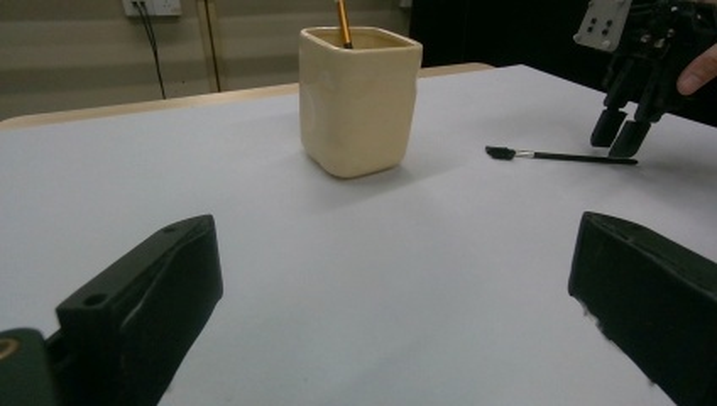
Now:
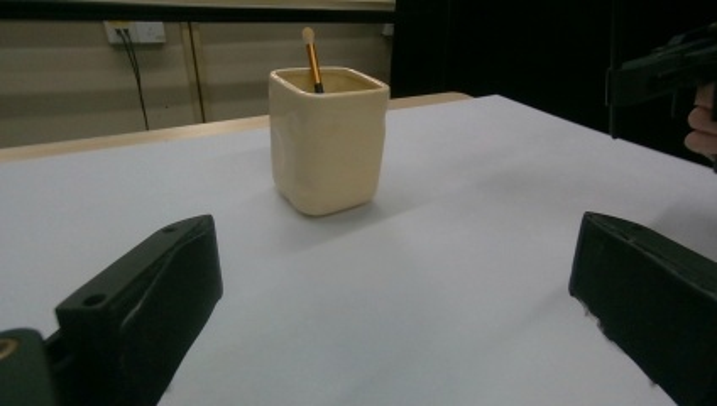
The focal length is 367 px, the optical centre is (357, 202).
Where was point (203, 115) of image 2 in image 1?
[219, 89]
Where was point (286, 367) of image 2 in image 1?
[325, 316]
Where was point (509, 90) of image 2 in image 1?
[532, 63]
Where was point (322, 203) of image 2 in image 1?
[352, 165]
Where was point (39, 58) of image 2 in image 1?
[59, 31]
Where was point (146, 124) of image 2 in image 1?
[163, 94]
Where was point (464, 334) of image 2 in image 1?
[498, 290]
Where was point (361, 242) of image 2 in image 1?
[391, 203]
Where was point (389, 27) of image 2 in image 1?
out of view
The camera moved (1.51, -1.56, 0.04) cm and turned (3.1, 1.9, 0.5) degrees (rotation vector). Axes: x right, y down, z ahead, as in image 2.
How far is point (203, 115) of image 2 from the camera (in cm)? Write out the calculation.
In image 1: (219, 89)
Lens distortion: small
With the camera's turn undone = (219, 89) rotated by (-3.1, -1.9, -0.5) degrees = (206, 110)
Parallax in y = 110 − 115 = -5 px, too small to triangulate
Depth ≈ 148.3 cm
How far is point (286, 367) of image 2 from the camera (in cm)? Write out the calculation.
In image 1: (325, 316)
Lens distortion: small
With the camera's turn undone = (325, 316) rotated by (-3.1, -1.9, -0.5) degrees = (313, 339)
Parallax in y = 339 − 367 = -28 px
Pixels from centre = 339 − 202 = 137 px
Depth = (focal length × move down − pixels from centre × move ahead) / parallax = (367 × (-1.56) − 137 × 0.04) / (-28) = (-572.52 − 5.48) / (-28) = -578 / (-28) = 20.6 cm
